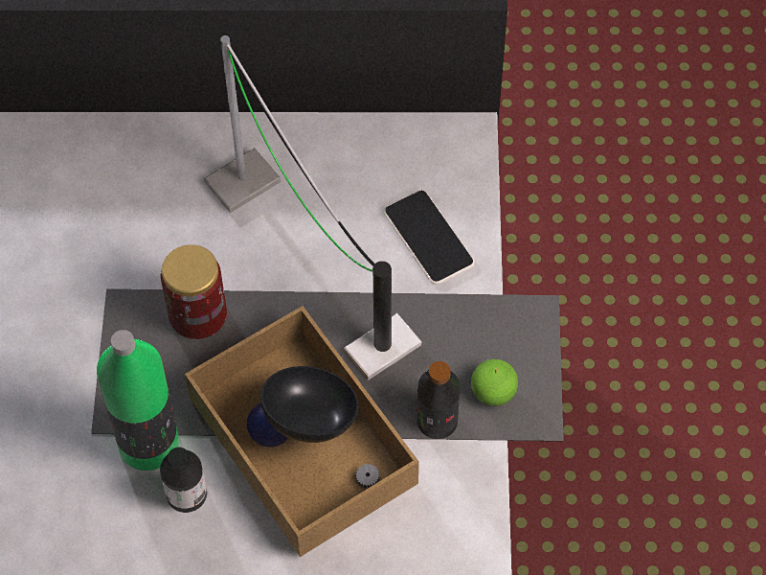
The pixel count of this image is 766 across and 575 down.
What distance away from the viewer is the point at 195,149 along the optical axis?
119.37 inches

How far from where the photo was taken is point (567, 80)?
4.104 metres

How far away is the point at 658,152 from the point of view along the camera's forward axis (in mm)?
4009

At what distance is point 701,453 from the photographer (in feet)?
12.021

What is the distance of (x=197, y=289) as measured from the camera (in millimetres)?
2741

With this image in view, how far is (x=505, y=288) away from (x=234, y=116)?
1145mm

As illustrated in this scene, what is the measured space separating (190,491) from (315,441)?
0.187 metres

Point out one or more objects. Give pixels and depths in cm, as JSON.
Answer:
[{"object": "phone", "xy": [429, 237], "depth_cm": 293.9}]

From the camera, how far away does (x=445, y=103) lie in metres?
3.170

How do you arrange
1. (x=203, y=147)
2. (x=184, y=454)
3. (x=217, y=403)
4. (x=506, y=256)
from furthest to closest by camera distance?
(x=506, y=256) → (x=203, y=147) → (x=217, y=403) → (x=184, y=454)

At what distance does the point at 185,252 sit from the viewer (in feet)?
9.093

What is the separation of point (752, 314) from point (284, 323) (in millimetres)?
1342

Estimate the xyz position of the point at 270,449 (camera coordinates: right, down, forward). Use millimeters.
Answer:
(-162, 233, 2765)

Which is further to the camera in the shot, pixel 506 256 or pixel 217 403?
pixel 506 256

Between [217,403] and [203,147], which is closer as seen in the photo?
[217,403]

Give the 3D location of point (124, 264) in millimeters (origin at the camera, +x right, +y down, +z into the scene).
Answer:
(-393, -34, 2926)

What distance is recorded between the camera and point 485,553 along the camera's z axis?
2689 mm

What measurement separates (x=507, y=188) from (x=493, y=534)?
138.2cm
